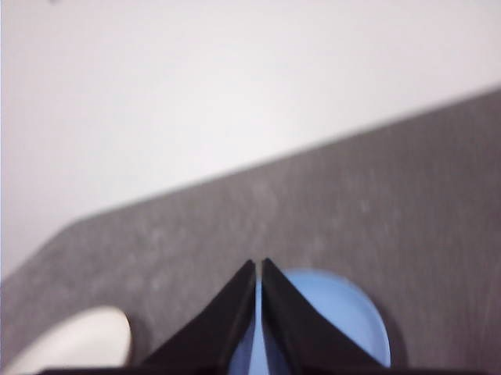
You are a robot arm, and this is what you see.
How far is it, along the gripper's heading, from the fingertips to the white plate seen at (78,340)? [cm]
25.3 cm
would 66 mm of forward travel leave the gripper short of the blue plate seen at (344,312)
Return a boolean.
true
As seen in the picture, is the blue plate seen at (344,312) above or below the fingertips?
below
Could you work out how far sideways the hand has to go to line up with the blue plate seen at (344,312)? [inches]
right: 3.2 in
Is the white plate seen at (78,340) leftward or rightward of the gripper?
left
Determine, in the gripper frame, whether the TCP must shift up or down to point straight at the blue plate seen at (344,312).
down
